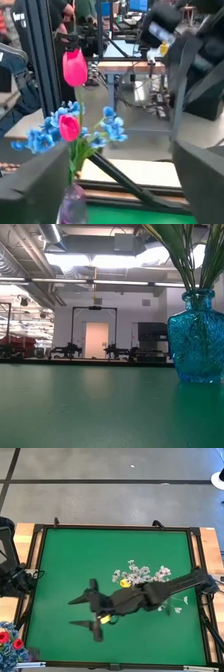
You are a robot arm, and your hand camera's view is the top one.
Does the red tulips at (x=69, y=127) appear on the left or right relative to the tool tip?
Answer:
left
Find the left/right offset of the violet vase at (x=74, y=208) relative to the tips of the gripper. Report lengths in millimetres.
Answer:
left 65 mm
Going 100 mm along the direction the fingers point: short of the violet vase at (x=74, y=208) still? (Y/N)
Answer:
Y
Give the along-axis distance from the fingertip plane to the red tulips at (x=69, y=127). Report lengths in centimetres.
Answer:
about 20.0 cm
